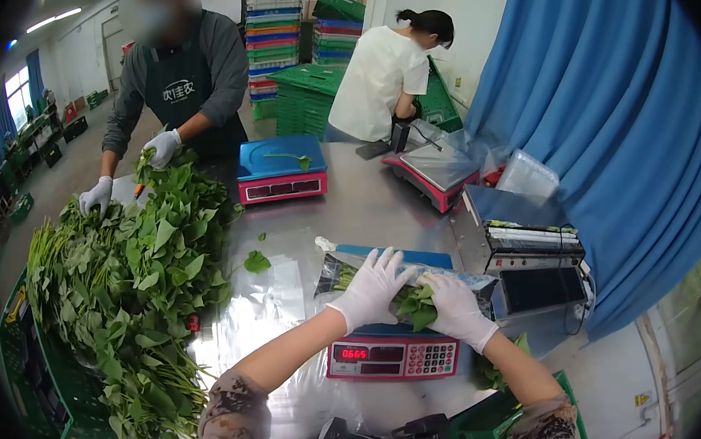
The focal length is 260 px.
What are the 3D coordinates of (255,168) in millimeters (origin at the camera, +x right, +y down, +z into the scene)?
(-304, -163, 767)

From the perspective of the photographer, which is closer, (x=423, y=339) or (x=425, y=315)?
(x=425, y=315)

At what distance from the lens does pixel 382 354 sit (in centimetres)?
47.8

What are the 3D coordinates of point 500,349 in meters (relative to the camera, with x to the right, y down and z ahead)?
(0.231, 0.201, 0.307)

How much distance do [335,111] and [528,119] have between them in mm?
872

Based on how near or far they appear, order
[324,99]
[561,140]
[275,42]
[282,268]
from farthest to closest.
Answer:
[275,42] > [324,99] > [561,140] > [282,268]

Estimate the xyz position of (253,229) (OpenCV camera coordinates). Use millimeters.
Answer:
(-296, 31, 741)

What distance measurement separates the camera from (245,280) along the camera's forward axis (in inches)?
24.10

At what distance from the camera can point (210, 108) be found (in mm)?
675

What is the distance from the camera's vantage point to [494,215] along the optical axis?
3.327ft

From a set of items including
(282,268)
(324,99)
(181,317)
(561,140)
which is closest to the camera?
(181,317)

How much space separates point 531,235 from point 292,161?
77.8cm

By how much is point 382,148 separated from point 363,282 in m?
0.832

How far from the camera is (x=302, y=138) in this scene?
34.82 inches

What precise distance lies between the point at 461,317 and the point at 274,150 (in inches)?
29.50

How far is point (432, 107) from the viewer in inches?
58.00

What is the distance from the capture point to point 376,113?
3.394 ft

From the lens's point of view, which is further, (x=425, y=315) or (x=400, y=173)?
(x=400, y=173)

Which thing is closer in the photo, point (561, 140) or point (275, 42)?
point (561, 140)

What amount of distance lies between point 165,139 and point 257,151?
329mm

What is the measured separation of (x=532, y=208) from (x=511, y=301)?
53.3cm

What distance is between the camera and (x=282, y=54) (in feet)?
6.829

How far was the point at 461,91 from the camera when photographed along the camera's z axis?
1334 mm
